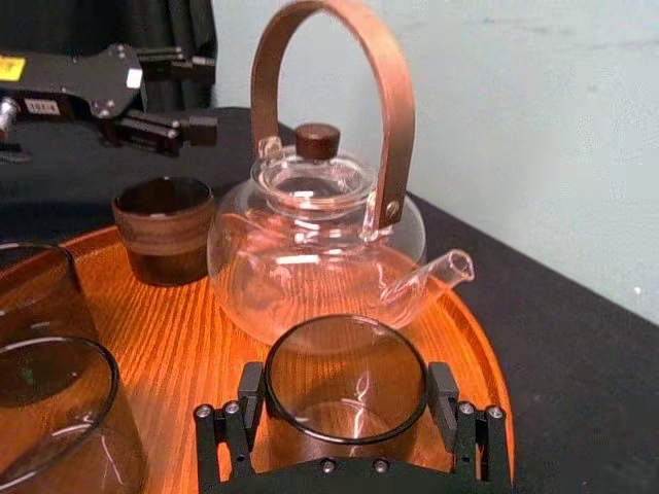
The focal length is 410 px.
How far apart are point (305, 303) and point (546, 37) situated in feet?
0.939

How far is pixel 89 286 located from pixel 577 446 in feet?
1.089

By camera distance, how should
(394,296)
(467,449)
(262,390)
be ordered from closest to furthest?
(467,449), (262,390), (394,296)

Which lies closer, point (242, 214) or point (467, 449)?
point (467, 449)

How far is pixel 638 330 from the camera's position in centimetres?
28.8

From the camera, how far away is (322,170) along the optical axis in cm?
24.1

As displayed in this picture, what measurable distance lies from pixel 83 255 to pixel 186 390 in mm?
179

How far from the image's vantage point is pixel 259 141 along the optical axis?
0.285m

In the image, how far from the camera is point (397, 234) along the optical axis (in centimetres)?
23.2

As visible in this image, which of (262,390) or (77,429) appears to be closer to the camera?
(262,390)

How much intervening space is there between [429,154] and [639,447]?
1.070ft

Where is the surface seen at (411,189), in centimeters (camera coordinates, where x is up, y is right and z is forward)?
(7.7, 9.6, 49.2)

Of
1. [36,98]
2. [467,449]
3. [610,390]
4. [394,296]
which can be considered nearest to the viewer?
[467,449]

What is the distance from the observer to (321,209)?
0.736ft

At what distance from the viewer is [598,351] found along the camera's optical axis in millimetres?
269

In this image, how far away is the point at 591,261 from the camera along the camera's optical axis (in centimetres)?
33.2

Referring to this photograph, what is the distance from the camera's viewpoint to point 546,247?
363mm

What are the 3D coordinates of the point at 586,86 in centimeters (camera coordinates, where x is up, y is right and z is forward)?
(12.6, 19.2, 30.2)

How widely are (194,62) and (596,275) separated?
1.227ft

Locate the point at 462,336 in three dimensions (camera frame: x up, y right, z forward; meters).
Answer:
(-0.055, 0.087, 0.269)

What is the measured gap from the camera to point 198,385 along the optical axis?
0.749 ft

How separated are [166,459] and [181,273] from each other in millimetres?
140

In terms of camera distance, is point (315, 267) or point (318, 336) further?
point (315, 267)
